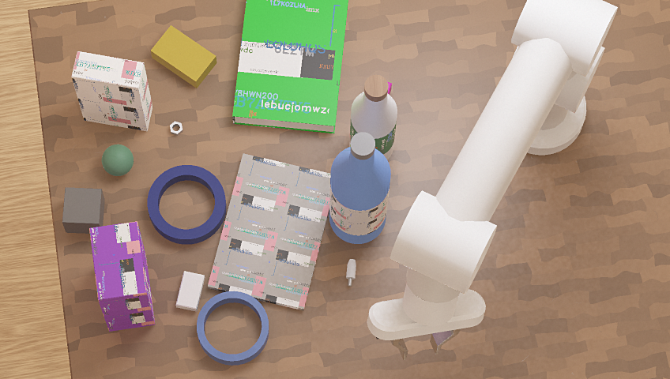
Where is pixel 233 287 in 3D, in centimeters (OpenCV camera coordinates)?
(-13.4, 13.0, 290.7)

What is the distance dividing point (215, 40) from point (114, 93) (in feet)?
0.725

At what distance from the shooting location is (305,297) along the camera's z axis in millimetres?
2904

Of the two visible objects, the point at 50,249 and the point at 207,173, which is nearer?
the point at 207,173

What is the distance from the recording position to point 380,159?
2747 millimetres

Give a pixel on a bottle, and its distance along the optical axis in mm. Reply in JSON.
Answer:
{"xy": [359, 191], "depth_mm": 2746}

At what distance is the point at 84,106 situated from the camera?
293.2 cm

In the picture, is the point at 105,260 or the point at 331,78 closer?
the point at 105,260

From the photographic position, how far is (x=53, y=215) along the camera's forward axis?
2945 millimetres

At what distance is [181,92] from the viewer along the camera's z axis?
300.1 centimetres

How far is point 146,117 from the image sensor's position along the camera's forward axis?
9.674 ft

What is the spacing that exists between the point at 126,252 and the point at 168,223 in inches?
6.50

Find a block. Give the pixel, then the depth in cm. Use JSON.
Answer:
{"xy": [82, 209], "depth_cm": 289.8}

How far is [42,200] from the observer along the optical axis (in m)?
3.908

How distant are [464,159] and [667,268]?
0.449 metres

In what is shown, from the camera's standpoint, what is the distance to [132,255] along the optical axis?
276.1 cm

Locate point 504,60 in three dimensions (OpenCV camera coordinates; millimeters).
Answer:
(233, -177, 3021)

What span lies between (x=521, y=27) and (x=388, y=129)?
295 mm

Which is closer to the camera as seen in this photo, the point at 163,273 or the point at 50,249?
the point at 163,273
